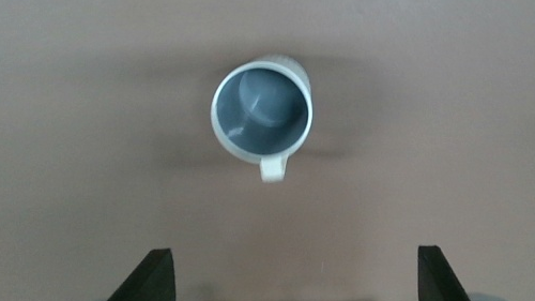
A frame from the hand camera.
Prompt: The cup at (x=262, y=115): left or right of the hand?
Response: left

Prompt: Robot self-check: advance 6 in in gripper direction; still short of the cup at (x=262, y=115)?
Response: yes

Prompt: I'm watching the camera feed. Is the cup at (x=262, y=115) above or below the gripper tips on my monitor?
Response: above

